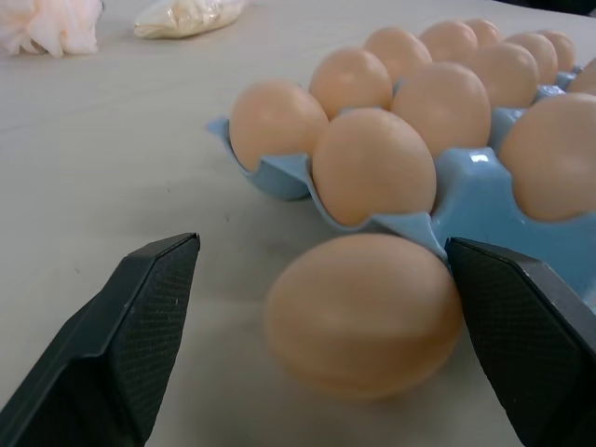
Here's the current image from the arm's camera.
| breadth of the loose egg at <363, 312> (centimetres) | 4.8 |
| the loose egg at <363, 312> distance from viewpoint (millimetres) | 81 |
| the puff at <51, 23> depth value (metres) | 0.307 |
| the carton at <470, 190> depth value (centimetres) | 12.0 |
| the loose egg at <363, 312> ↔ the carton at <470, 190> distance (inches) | 2.6 |
